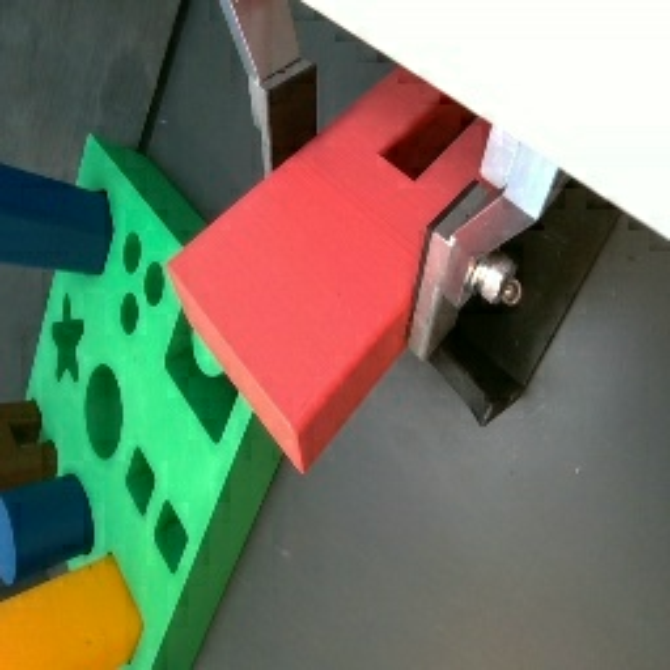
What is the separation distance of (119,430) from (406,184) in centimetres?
28.7

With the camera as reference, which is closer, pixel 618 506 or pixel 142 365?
pixel 618 506

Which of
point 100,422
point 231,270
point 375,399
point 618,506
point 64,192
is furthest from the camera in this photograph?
point 100,422

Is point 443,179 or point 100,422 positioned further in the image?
point 100,422

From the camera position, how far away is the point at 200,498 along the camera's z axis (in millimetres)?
243

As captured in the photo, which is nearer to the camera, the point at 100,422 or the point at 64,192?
the point at 64,192

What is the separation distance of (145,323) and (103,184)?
96mm

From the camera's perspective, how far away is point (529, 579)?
0.628 feet

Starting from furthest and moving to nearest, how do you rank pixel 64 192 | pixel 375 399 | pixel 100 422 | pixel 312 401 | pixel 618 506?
pixel 100 422
pixel 64 192
pixel 375 399
pixel 618 506
pixel 312 401

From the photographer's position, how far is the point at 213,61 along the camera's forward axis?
31.3cm

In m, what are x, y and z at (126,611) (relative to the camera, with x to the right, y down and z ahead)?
(-0.134, 0.137, 0.272)

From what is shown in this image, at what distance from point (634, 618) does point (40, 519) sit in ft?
1.141

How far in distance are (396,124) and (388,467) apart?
0.137 meters

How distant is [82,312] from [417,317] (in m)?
0.290

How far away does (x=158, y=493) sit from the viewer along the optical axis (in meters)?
0.265

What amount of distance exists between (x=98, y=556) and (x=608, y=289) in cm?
34.9

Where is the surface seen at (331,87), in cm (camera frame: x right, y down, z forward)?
(0.2, -11.7, 25.4)

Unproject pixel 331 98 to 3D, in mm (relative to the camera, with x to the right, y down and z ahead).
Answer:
(2, -112, 254)

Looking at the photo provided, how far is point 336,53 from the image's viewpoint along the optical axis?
0.252m

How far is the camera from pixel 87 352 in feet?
1.029

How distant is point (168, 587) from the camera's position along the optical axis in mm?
258

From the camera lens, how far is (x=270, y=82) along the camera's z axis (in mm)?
145

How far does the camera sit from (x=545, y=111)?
65 millimetres
